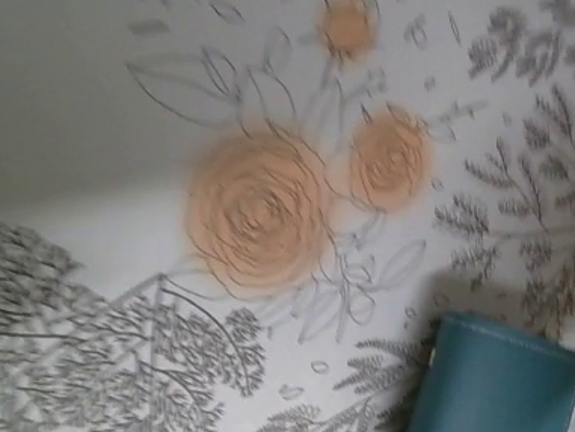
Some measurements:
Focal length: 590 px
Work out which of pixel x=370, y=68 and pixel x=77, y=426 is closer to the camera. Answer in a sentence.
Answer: When pixel x=370, y=68 and pixel x=77, y=426 are compared by distance to the camera, the closer is pixel x=77, y=426.
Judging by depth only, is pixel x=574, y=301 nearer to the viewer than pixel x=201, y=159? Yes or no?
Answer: no
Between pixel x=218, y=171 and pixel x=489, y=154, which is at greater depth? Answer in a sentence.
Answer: Between pixel x=218, y=171 and pixel x=489, y=154, the one lying at greater depth is pixel x=489, y=154.
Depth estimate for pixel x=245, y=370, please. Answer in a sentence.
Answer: Pixel x=245, y=370 lies at roughly 15.1 cm from the camera.
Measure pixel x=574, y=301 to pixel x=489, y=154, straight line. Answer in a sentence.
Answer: The straight-line distance between pixel x=574, y=301 and pixel x=489, y=154 is 7.8 cm.
